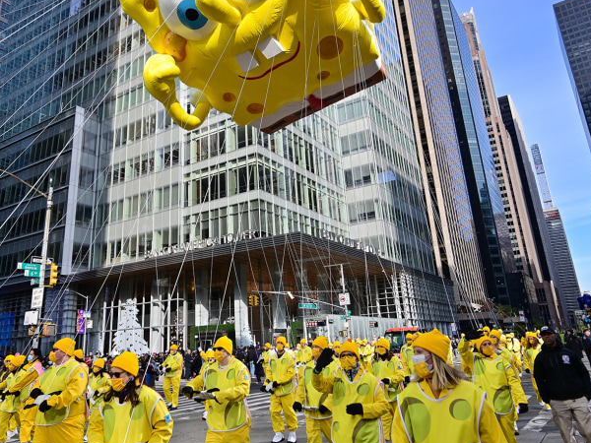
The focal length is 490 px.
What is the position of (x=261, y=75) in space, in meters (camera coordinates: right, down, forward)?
(-0.53, -2.18, 7.06)

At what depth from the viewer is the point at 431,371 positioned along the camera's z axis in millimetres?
3897

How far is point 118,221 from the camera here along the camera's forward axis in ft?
117

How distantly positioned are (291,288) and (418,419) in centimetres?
3320

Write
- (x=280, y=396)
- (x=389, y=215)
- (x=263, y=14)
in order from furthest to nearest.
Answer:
(x=389, y=215), (x=280, y=396), (x=263, y=14)

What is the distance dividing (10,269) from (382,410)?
4115 cm

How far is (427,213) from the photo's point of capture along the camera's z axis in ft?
208

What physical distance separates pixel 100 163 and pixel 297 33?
116 feet

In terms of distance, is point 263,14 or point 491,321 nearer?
point 263,14

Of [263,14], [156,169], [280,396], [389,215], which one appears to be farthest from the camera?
[389,215]

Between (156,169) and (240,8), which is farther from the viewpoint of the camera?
(156,169)

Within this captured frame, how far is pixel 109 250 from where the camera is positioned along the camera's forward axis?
35713 mm

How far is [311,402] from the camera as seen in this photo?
24.3 ft

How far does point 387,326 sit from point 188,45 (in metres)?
33.7

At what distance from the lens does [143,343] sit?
30.9 meters

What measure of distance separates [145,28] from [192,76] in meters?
1.01

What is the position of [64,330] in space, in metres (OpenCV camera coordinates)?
(-16.77, 7.80, 34.39)

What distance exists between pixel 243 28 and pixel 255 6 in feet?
1.23

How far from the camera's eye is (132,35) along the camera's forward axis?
36.4 m

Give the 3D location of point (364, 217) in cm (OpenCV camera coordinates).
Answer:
(601, -50, 4420)

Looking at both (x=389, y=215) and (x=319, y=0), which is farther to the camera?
(x=389, y=215)

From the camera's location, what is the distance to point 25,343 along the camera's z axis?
37613 millimetres

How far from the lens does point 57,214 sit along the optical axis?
3680cm
